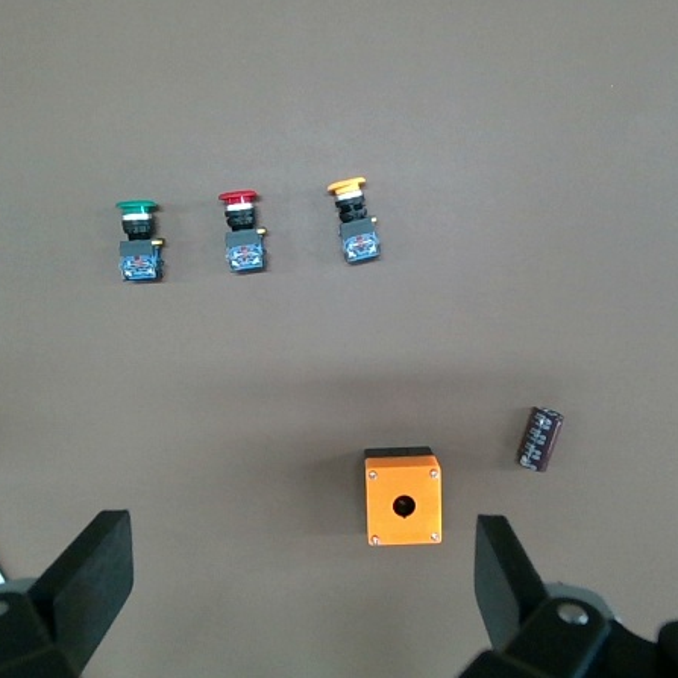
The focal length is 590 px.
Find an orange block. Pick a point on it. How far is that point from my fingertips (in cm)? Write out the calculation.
Where the fingertips would meet: pixel (309, 530), depth: about 16.4 cm
Orange block: pixel (402, 477), depth: about 56.3 cm
Forward = object depth - fingertip depth = 56.3 - 16.4 = 39.9 cm
Right of the fingertips: about 6.3 cm
Down from the fingertips: about 9.4 cm
Total distance = sqrt(forward^2 + right^2 + down^2) = sqrt(39.9^2 + 6.3^2 + 9.4^2) = 41.5 cm
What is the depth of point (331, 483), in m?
0.63
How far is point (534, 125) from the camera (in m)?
0.59
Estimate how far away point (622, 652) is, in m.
0.10
